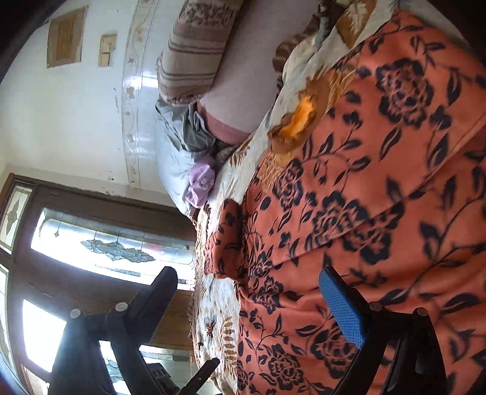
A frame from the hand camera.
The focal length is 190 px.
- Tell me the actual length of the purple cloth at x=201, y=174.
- approx. 195 mm
